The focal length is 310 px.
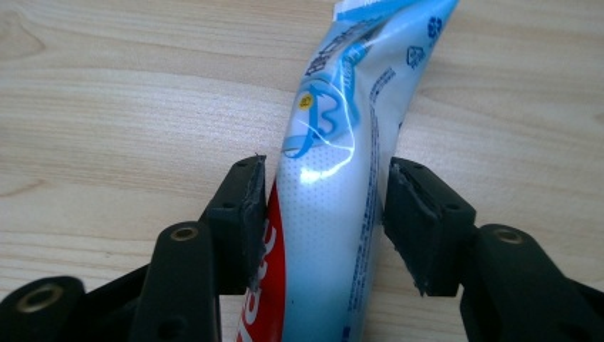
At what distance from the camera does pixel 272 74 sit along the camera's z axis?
0.455 ft

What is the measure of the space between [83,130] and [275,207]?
104 mm

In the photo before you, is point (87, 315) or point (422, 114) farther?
point (422, 114)

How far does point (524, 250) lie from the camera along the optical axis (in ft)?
0.210

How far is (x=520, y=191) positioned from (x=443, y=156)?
34 mm

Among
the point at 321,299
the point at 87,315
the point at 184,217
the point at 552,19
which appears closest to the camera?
the point at 87,315

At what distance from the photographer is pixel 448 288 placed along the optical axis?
0.075 m

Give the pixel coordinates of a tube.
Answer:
[334,193]

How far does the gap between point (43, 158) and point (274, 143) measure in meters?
0.098

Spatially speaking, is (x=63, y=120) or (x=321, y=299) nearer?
(x=321, y=299)

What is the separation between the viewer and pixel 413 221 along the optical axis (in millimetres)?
83

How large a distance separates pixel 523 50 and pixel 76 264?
213 mm

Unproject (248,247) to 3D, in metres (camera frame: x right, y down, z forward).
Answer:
(-0.013, 0.019, 0.076)

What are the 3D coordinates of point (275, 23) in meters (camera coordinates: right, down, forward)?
(-0.012, -0.070, 0.145)

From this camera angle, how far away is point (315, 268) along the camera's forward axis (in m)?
0.086

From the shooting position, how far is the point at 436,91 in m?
0.137

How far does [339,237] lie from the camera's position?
8.4 cm

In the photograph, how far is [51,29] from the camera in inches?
5.67
